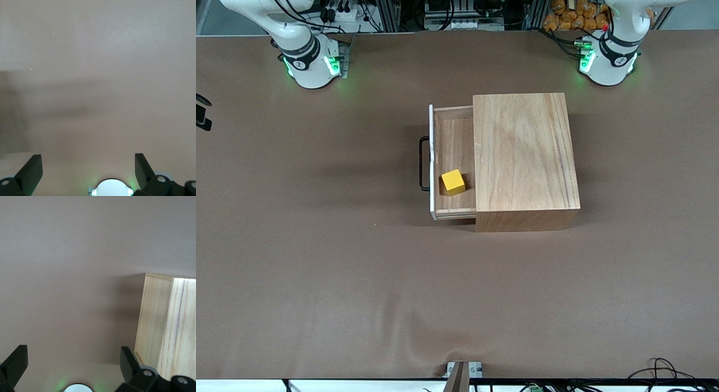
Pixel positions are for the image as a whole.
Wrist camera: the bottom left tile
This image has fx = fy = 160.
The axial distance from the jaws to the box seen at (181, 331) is 27 cm.
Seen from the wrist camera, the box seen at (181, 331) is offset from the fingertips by 28 cm right.
